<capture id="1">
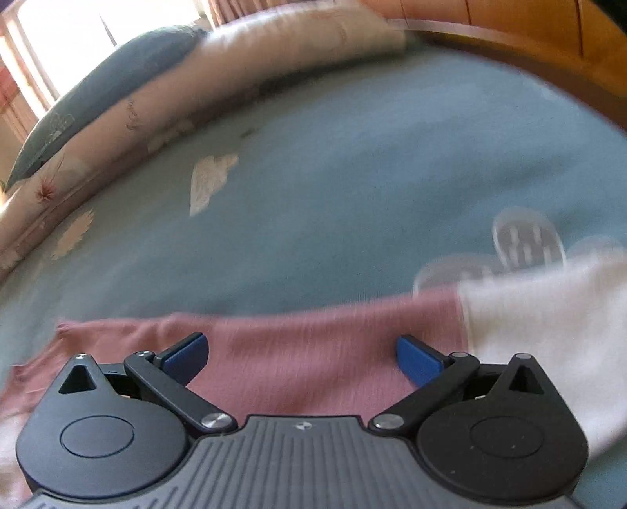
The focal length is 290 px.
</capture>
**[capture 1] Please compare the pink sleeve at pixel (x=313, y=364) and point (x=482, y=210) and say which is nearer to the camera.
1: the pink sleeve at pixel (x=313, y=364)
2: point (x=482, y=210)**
1

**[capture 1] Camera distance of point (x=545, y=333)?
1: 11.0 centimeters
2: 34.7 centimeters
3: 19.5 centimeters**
1

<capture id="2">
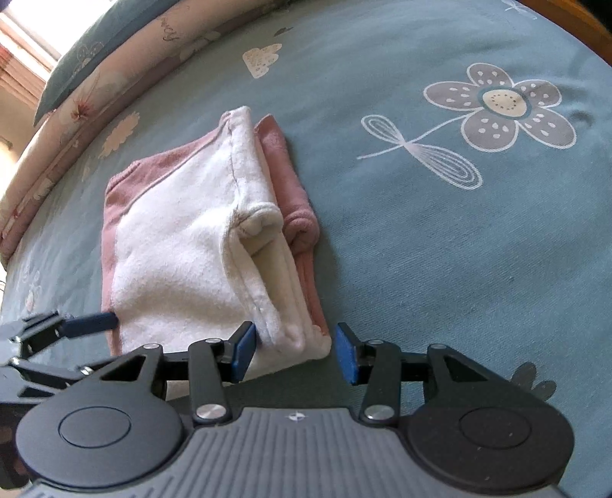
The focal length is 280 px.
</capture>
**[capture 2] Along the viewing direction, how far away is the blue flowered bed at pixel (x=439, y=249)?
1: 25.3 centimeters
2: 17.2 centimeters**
2

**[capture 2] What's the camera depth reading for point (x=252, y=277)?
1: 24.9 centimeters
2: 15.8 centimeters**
2

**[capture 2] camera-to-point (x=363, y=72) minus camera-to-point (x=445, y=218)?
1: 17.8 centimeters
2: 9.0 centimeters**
2

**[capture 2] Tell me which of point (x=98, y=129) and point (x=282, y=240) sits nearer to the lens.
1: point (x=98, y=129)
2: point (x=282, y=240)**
2

